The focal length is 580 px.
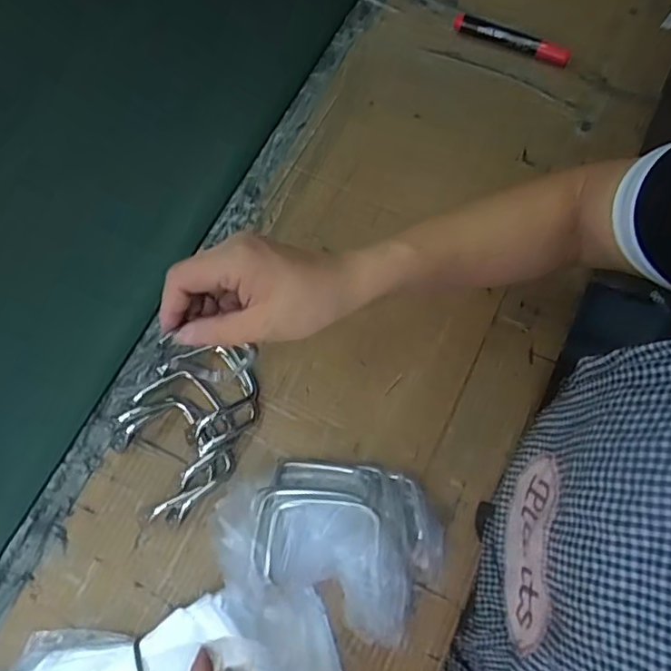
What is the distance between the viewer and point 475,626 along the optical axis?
45.9cm

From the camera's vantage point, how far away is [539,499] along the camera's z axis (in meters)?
0.361

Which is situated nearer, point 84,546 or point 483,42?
point 84,546

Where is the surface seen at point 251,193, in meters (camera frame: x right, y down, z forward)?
(-0.084, -0.143, 0.581)

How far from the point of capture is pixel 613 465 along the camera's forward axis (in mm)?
286

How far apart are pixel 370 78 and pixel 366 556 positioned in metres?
0.471

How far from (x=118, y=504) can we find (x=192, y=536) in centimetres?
6.9

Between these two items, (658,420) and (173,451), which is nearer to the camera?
(658,420)

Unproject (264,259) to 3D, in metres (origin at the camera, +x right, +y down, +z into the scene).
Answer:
(-0.044, -0.048, 0.361)

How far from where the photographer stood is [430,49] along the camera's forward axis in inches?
24.16

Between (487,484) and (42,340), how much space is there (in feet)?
1.539

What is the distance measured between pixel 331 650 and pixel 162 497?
184 millimetres

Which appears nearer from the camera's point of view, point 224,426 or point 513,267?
point 513,267

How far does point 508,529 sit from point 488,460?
9.7cm

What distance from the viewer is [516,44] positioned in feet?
1.957

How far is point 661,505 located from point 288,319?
0.748 feet

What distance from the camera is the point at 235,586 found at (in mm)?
424

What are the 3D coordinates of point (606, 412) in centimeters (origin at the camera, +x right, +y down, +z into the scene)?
(14.4, 4.1, 30.6)

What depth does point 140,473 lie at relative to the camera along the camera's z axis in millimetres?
500

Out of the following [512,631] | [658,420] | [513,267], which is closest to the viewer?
[658,420]

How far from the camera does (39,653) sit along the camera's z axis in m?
0.446

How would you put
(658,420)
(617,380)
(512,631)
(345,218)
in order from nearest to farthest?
(658,420)
(617,380)
(512,631)
(345,218)

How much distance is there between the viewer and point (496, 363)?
52.0cm
